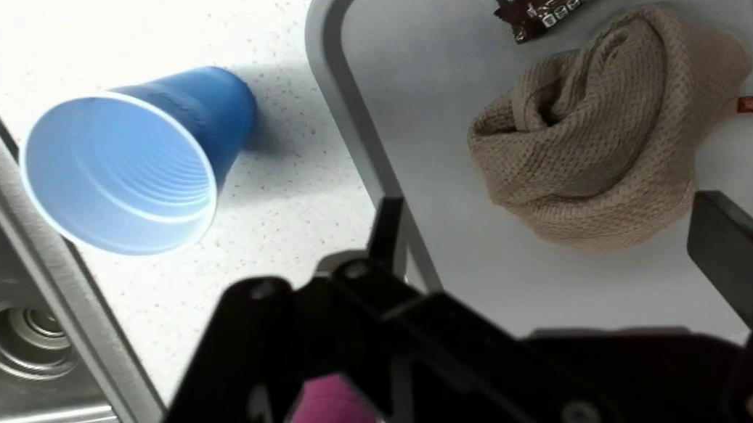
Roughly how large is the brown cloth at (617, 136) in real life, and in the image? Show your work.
Actual size ≈ 18.5 cm
Edge pixels: (495, 203), (750, 65)
Apparent size = √((750 - 495)² + (203 - 65)²) = 290 px
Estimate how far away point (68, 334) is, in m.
0.444
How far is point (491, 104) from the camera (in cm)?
35.4
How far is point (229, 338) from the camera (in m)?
0.092
